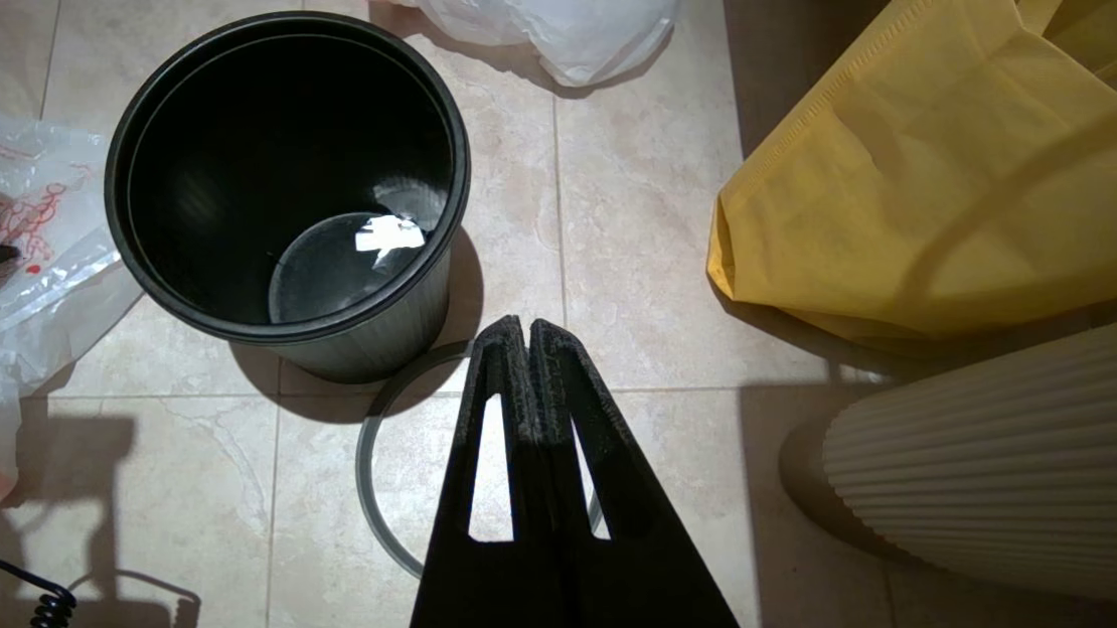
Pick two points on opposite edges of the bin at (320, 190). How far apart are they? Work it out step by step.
Real size ≈ 26.0 cm
Opposite edges: (123, 115), (453, 242)
Apparent size = sqrt((453 - 123)^2 + (242 - 115)^2) = 354 px
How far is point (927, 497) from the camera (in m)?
0.452
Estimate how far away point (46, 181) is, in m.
0.696
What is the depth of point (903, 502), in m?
0.480
